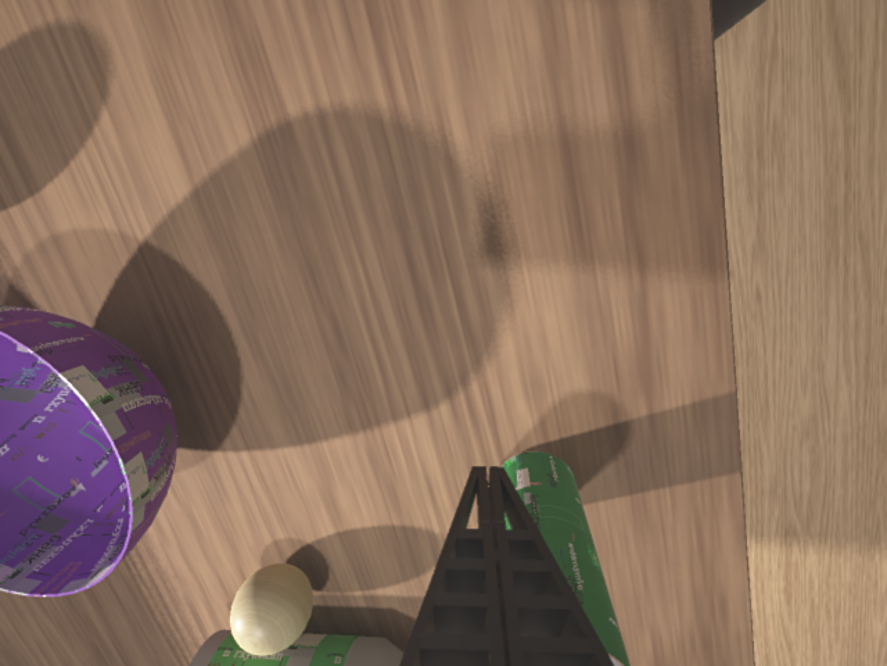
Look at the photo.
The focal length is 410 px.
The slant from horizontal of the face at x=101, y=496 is 50°.
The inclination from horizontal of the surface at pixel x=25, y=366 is 45°.
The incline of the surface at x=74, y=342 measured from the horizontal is 78°.
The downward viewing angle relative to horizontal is 72°.
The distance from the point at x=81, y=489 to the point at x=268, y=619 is 0.16m.
